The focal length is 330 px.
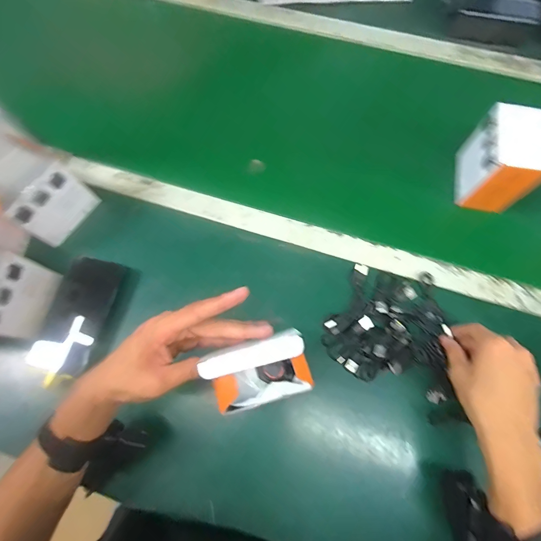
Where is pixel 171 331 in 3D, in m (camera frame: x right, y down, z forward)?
(-0.088, 0.054, 0.299)

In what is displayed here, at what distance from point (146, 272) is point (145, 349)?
0.22 meters

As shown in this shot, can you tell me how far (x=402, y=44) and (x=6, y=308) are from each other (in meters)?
0.79

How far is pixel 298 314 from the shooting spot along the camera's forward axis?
471 mm

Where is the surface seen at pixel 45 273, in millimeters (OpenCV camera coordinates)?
(-309, 4, 456)

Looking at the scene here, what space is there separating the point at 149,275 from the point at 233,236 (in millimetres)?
138

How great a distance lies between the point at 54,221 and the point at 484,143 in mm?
617

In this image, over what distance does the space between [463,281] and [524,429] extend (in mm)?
209

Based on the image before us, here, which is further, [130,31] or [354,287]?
[130,31]

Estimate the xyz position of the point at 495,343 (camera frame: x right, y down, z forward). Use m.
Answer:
(0.242, 0.078, 0.357)

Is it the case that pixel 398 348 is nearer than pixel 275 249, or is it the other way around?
pixel 398 348

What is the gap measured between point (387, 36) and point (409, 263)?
1.589 ft

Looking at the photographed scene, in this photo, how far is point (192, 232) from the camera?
1.673ft

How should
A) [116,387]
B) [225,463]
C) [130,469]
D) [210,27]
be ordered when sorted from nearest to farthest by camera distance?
[116,387], [130,469], [225,463], [210,27]

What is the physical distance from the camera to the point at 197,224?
20.14 inches

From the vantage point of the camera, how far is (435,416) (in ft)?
1.40

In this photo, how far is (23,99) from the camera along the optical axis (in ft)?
2.41

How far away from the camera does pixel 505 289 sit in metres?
0.47

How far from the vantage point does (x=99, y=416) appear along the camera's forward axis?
0.34 m

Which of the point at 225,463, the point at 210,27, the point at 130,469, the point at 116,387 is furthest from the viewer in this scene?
the point at 210,27

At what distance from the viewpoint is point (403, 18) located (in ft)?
2.16

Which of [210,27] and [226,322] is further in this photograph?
[210,27]

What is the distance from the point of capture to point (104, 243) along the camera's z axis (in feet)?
1.63
